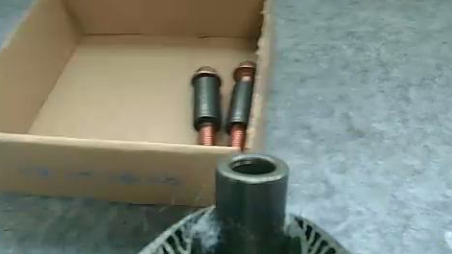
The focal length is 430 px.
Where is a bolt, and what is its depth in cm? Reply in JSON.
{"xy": [206, 80], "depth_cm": 27.3}
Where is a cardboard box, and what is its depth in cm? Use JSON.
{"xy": [78, 110], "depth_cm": 28.7}
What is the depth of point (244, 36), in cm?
32.5
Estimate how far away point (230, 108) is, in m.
0.261
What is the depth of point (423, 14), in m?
0.332
